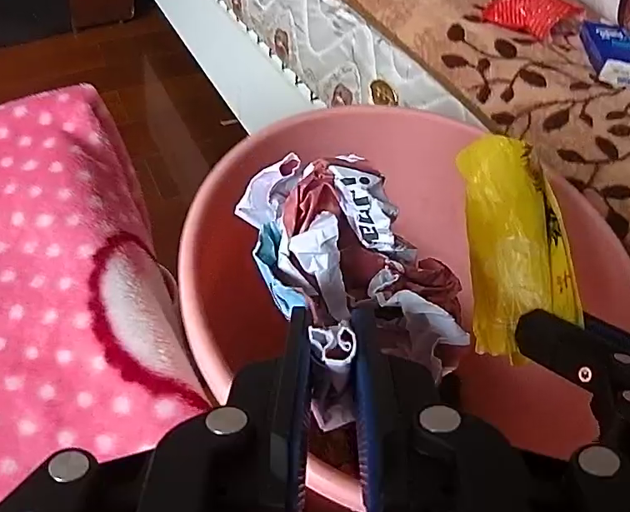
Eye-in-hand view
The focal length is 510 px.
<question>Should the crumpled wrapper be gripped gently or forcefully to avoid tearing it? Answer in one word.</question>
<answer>Gently</answer>
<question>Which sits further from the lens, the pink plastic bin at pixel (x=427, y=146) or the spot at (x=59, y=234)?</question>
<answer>the pink plastic bin at pixel (x=427, y=146)</answer>
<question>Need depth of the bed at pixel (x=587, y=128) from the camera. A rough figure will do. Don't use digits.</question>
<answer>thirty-six centimetres</answer>
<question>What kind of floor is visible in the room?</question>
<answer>Dark brown wooden floor</answer>
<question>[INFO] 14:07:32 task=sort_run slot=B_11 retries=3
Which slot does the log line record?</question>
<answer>Slot B_11</answer>
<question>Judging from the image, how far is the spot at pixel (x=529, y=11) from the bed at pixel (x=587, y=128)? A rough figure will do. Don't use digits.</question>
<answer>fourteen centimetres</answer>
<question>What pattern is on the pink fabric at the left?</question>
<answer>It has white polka dots all over it.</answer>
